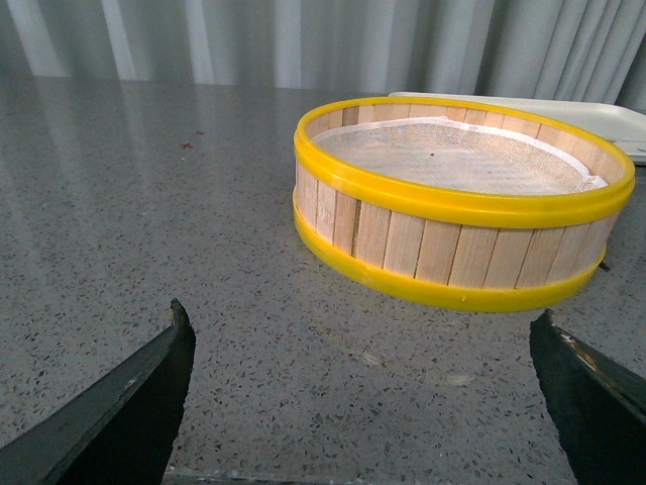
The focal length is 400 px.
Straight-line range from the fingertips to the yellow-rimmed wooden steamer basket located at x=438, y=247: 0.11 meters.
